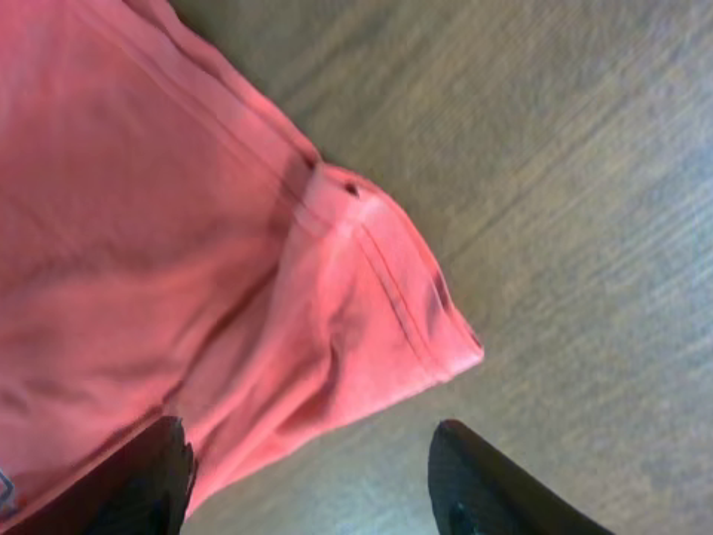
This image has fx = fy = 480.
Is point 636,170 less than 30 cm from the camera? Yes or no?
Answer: yes
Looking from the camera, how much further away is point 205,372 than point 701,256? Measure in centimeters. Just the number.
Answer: 8
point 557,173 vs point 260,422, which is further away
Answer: point 260,422
